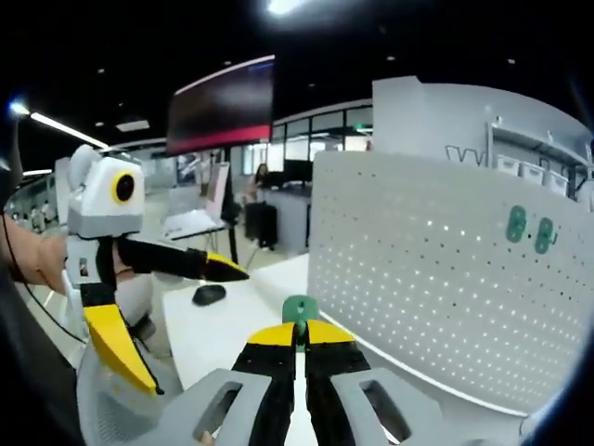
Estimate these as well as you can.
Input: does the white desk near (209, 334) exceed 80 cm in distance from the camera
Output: no
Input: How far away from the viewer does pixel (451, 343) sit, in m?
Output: 0.206 m
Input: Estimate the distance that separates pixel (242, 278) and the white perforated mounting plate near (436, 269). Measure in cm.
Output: 25.7 cm
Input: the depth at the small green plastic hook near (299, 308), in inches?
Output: 5.0 in
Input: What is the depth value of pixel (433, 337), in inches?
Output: 9.2 in
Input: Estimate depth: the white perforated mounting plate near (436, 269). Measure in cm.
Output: 22.9 cm
